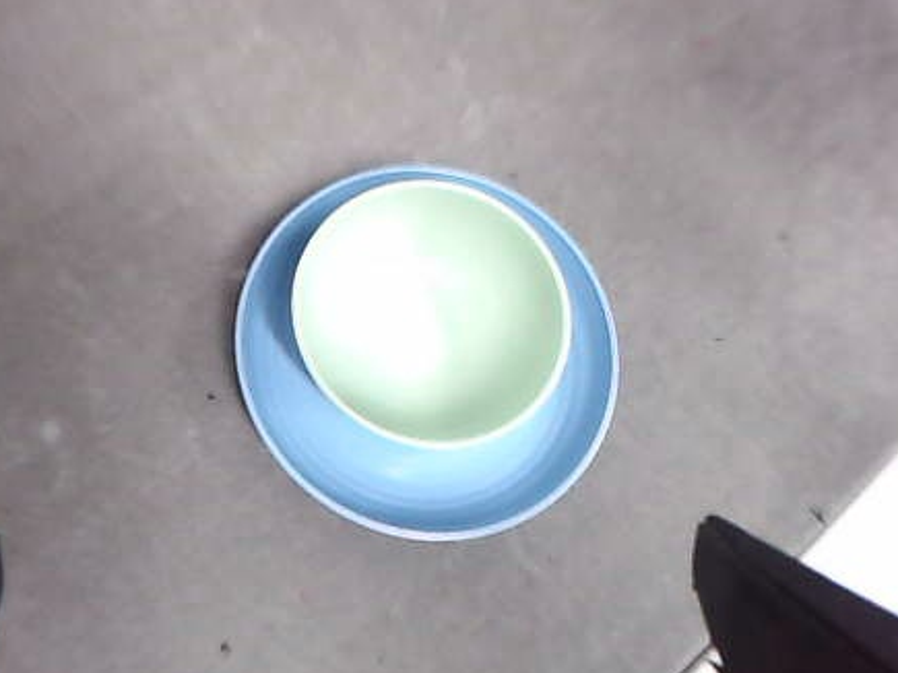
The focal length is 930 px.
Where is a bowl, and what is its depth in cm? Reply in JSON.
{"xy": [434, 312], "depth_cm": 50.1}
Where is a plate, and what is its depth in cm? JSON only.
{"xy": [482, 488], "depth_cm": 47.4}
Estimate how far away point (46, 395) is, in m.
0.472
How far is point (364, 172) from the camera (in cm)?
50.6
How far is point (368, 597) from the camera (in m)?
0.461
